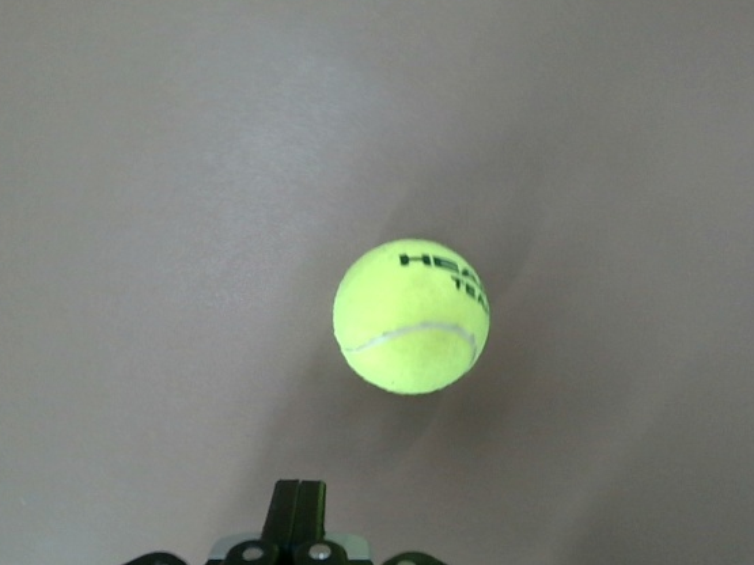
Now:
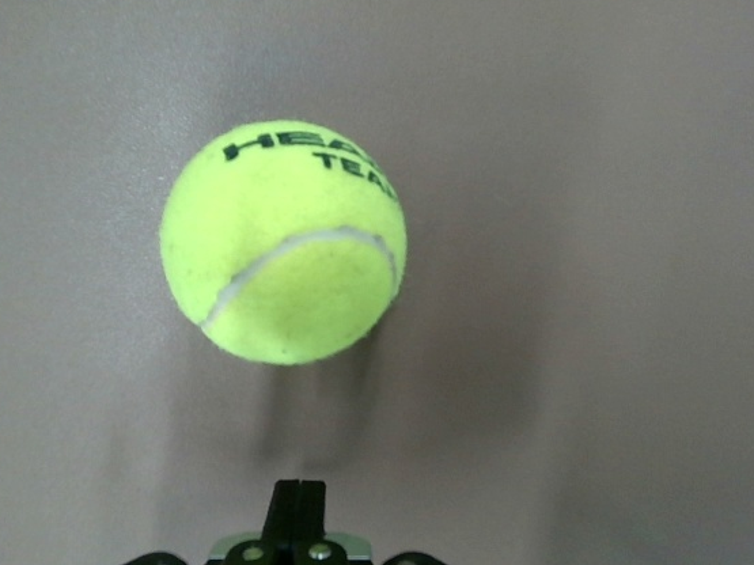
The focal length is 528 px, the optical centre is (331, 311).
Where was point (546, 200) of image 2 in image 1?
[586, 339]
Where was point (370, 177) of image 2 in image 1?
[478, 298]
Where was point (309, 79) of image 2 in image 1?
[457, 213]
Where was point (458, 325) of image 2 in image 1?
[499, 401]
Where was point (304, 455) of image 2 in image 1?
[368, 451]
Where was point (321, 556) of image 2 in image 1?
on the gripper
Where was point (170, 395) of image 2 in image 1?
[297, 382]
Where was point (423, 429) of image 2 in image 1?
[451, 462]
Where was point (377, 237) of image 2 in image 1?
[472, 335]
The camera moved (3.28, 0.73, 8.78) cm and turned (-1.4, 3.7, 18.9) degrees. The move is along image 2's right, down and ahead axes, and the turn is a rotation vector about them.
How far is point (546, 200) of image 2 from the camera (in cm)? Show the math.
Match in image 1: (586, 339)
Lens distortion: small
Without the rotation = (586, 339) rotated by (1.4, -3.7, -18.9) degrees = (539, 249)
Parallax in y = 249 - 200 = 49 px
Pixels from centre = 249 - 311 = -62 px
Depth = (focal length × move down - pixels from centre × move ahead) / parallax = (528 × 0.73 - (-62) × 8.78) / 49 = (385.44 - (-544.36)) / 49 = 929.8 / 49 = 19.0 cm
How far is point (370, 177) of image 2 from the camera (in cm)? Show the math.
Match in image 1: (478, 298)
Lens distortion: small
Without the rotation = (478, 298) rotated by (1.4, -3.7, -18.9) degrees = (429, 245)
Parallax in y = 245 - 177 = 68 px
Pixels from centre = 245 - 311 = -66 px
Depth = (focal length × move down - pixels from centre × move ahead) / parallax = (528 × 0.73 - (-66) × 8.78) / 68 = (385.44 - (-579.48)) / 68 = 964.92 / 68 = 14.2 cm
